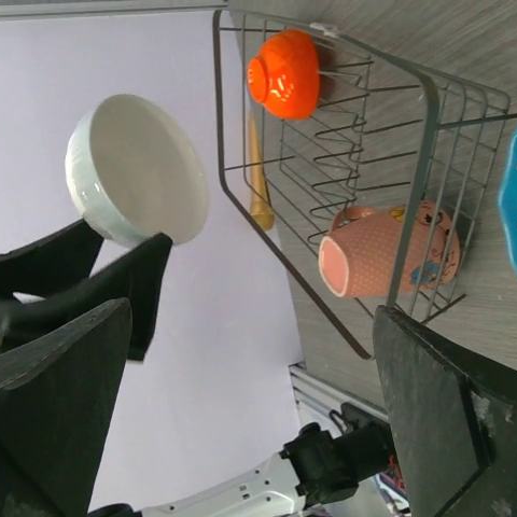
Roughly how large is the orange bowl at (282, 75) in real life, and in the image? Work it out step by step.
Physical span ≈ 10.0 cm
Opposite edges: (283, 30), (283, 117)
Span in the image = 117 - 30 = 87 px
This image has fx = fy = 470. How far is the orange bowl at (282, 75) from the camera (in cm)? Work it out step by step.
Distance from the camera = focal length · physical span / span in the image = 470 · 10.0 / 87 = 54.0 cm
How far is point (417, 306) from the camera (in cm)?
51.5
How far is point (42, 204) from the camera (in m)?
0.78
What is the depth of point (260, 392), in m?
0.92
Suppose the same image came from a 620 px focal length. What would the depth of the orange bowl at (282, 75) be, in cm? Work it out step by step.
Distance from the camera = focal length · physical span / span in the image = 620 · 10.0 / 87 = 71.3 cm
